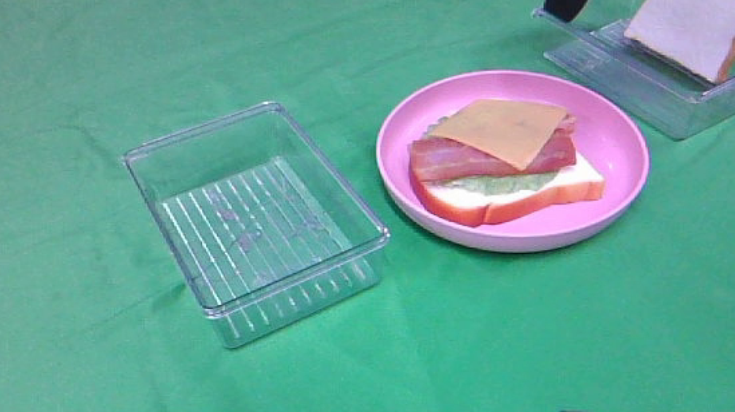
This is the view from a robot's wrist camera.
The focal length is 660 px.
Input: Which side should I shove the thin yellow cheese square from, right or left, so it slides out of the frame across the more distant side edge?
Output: Right
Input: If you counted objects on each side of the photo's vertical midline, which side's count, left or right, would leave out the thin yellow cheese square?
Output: Left
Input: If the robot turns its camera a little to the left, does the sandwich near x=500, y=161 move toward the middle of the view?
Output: No
